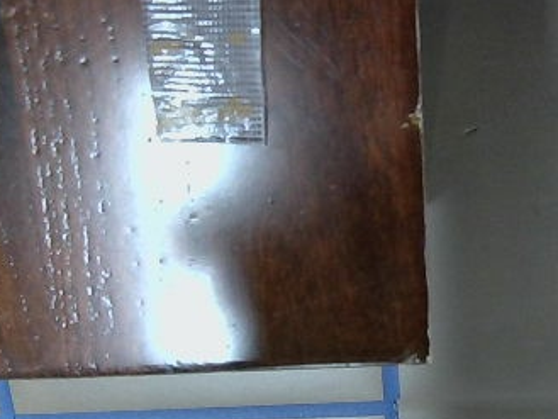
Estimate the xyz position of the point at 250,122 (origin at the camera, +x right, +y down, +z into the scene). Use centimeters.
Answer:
(-0.8, -2.4, 21.9)

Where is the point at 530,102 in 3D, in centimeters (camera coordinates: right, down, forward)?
(12.9, -5.6, 39.6)

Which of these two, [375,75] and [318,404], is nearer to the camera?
[375,75]

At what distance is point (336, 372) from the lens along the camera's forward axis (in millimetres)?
454

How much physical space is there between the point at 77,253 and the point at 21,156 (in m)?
0.031

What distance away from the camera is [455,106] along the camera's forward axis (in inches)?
15.89

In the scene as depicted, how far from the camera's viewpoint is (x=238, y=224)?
22.7cm

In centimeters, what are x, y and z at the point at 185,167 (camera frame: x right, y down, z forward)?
(-2.6, -1.2, 22.5)

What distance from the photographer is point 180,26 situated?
215mm

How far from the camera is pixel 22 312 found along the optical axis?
24.5cm

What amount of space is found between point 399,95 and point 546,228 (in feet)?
0.761

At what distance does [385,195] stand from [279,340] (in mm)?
54

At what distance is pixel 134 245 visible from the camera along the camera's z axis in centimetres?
23.3

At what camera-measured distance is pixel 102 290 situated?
0.783 feet

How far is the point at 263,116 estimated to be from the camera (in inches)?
8.57

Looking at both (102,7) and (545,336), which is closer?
(102,7)

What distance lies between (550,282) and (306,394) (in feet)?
0.512

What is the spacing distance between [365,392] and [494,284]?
10.0cm

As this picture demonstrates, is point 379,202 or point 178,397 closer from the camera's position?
point 379,202

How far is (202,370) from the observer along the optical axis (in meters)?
0.241

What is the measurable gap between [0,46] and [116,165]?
0.043 meters

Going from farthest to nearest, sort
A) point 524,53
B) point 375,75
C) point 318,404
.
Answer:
point 318,404 > point 524,53 > point 375,75

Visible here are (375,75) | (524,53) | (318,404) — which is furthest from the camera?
(318,404)
